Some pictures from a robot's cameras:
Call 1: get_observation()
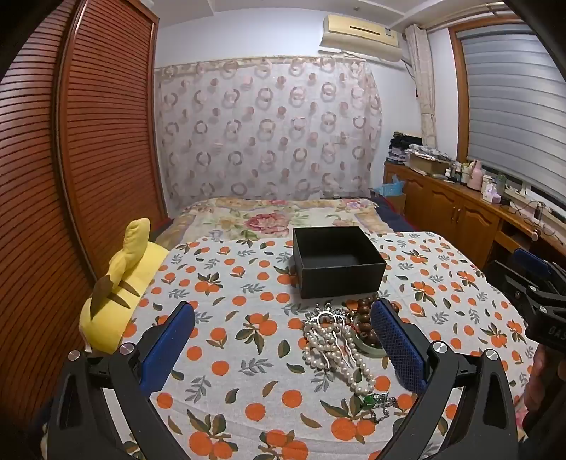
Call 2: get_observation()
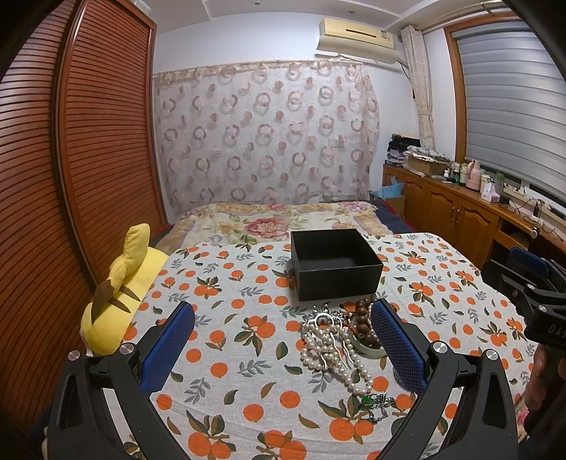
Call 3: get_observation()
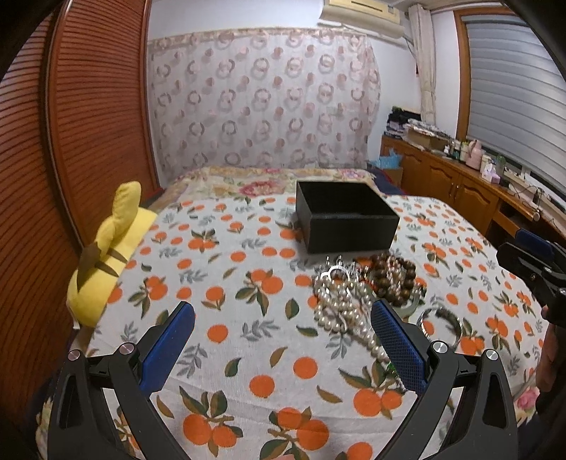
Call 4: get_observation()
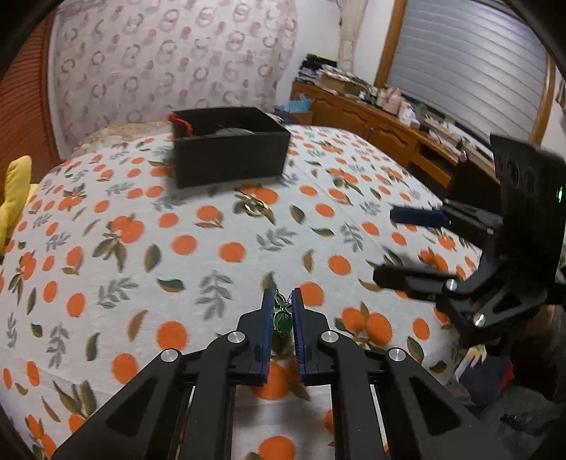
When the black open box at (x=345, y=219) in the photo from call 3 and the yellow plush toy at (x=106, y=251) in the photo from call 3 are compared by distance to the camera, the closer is the black open box.
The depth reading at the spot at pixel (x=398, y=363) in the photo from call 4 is 6.0cm.
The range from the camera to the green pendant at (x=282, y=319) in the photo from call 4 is 12.3cm.
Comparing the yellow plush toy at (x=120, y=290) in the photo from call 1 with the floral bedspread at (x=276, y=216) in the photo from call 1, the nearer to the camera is the yellow plush toy.
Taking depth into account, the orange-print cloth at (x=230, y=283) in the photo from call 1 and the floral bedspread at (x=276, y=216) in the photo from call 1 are 100.5cm apart.
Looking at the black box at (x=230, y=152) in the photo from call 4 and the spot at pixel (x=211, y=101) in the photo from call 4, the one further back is the spot at pixel (x=211, y=101) in the photo from call 4.
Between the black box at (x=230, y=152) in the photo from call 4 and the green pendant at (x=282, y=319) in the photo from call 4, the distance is 16.8cm.
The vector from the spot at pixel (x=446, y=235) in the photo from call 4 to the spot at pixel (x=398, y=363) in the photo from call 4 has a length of 28.6cm.
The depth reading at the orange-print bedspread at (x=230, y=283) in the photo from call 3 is 24.5cm.
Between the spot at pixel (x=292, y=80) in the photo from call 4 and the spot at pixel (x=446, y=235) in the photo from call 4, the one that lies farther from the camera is the spot at pixel (x=292, y=80) in the photo from call 4.
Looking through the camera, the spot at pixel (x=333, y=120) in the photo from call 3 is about 189.8cm away.
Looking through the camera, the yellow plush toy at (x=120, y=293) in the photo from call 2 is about 43.5cm away.
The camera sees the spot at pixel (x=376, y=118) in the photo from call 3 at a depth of 189.9cm.
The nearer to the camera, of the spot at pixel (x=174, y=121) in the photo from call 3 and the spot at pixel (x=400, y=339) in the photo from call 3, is the spot at pixel (x=400, y=339) in the photo from call 3.
